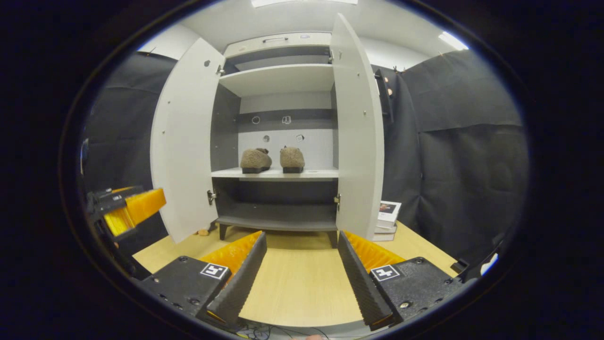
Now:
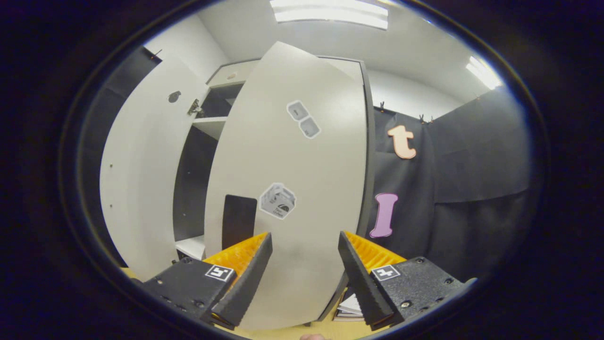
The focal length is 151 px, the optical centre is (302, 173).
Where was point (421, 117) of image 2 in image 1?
[394, 68]
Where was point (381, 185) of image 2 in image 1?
hidden
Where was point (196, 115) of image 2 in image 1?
[221, 74]
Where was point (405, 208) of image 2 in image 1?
[393, 135]
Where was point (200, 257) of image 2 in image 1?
[237, 173]
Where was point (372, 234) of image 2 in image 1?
hidden
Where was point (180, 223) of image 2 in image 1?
[215, 157]
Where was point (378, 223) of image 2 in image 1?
hidden
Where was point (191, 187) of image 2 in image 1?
[222, 125]
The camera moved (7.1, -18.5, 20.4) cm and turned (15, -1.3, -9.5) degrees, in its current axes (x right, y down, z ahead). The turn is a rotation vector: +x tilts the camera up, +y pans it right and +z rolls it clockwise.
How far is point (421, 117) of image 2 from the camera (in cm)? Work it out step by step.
Match in image 1: (394, 68)
Lens distortion: too large to triangulate
Estimated depth: about 85.7 cm
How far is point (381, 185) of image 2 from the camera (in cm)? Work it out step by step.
Match in image 1: hidden, so can't triangulate
Estimated depth: about 75.9 cm
